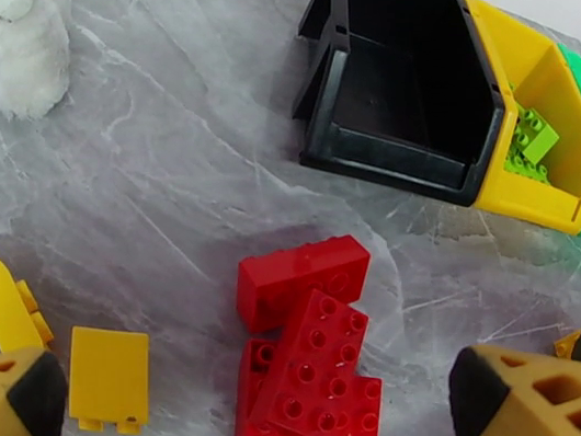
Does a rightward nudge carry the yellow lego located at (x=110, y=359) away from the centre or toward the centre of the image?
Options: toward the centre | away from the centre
toward the centre
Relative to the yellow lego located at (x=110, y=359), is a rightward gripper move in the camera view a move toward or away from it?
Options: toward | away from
away from
